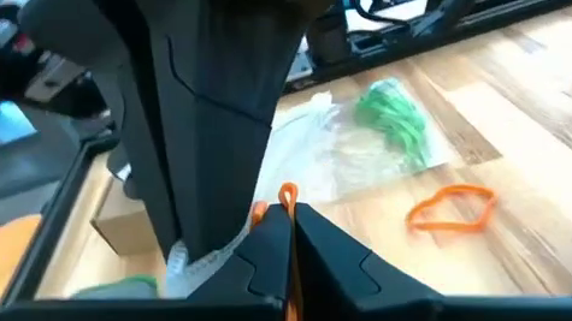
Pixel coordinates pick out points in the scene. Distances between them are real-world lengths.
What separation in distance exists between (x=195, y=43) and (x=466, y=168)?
0.317 m

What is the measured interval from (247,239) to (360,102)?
1.305 ft

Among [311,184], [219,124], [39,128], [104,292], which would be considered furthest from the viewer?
[39,128]

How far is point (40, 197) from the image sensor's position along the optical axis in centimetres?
204.9

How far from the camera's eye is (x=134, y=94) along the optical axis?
86mm

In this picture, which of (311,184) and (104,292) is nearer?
(104,292)

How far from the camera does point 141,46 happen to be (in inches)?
3.62

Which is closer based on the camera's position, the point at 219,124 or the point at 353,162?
the point at 219,124

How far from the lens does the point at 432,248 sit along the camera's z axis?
0.292 meters

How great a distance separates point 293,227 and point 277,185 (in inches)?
11.88

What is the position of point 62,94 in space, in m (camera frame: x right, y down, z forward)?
(-0.093, -0.028, 0.154)

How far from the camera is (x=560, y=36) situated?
0.462m

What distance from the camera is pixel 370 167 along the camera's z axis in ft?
1.234

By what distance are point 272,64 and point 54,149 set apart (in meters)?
1.254

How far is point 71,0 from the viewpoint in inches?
3.47

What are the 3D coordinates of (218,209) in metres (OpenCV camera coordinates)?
(-0.014, 0.011, 0.083)

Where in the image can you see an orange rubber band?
(287, 197)

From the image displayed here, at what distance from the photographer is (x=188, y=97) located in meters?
0.079
